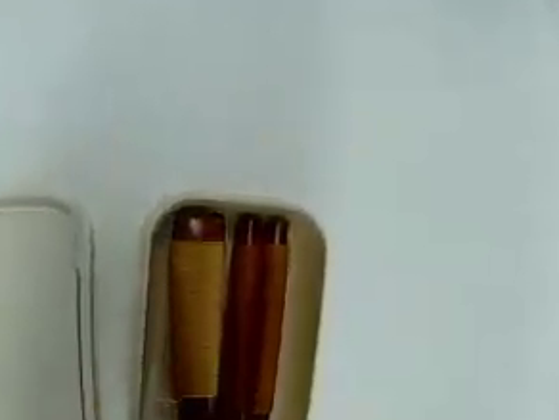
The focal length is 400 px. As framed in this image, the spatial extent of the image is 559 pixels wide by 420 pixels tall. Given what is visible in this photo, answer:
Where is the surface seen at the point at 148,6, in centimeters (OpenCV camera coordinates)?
(-4.6, -8.2, 14.0)

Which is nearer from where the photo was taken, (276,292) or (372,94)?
(276,292)

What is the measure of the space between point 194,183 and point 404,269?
0.276ft

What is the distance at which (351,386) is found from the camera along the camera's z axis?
137mm

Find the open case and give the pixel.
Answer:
(305,315)

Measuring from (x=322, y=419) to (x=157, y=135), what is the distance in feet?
0.380

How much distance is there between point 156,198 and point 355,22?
0.114m

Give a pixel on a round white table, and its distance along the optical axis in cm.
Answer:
[320,23], 15.8 cm

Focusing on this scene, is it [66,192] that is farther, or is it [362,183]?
[362,183]

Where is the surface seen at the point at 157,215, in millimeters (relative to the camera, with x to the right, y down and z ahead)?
(-39, 2, 128)

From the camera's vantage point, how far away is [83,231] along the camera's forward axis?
0.393 ft

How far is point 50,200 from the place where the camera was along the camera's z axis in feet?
0.388

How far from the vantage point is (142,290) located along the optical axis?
0.122 m

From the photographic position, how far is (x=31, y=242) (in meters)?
0.114

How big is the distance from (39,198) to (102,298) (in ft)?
0.132

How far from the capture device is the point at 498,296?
0.162 m

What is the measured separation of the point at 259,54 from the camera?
14.8 cm

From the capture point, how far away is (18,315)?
0.109 m
